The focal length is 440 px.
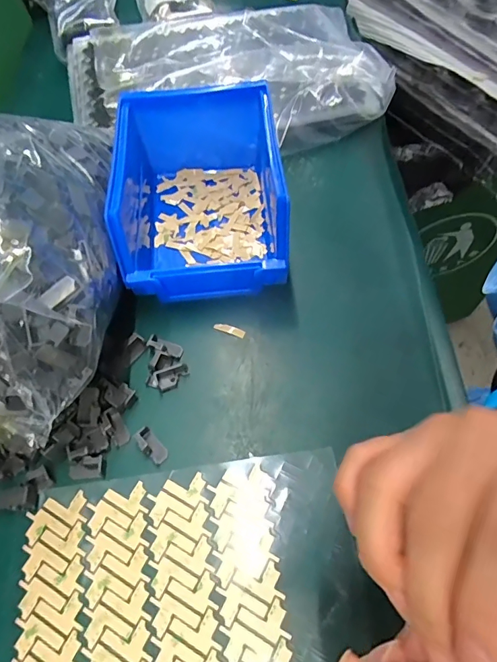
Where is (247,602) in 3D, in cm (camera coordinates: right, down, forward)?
(-0.1, 13.5, 22.0)

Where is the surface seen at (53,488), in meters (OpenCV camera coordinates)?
(-0.111, 0.089, 0.251)

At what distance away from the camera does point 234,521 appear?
0.238 meters

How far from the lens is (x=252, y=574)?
8.88 inches

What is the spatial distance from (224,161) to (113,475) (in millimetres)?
251

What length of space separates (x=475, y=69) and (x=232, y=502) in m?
0.513

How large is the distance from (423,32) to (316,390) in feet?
1.599

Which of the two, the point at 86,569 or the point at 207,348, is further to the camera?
the point at 207,348

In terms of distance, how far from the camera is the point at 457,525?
0.432 feet

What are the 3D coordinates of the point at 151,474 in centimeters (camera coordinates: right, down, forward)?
(-5.5, 8.2, 25.1)

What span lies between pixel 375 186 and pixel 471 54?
0.863 feet

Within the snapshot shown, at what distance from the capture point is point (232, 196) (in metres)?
0.347

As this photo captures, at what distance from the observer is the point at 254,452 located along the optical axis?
0.255 m

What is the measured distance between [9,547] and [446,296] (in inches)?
40.98

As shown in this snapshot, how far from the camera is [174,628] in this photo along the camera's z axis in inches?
8.47

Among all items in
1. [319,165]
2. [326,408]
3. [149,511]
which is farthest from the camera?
[319,165]

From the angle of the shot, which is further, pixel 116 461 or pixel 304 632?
pixel 116 461

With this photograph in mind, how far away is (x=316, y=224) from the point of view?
1.141 feet

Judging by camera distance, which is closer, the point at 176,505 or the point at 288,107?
the point at 176,505

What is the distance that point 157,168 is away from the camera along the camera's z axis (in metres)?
0.356

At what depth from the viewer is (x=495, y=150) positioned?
0.509m

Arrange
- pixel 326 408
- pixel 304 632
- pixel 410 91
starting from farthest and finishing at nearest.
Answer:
1. pixel 410 91
2. pixel 326 408
3. pixel 304 632

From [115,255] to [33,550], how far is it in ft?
0.552
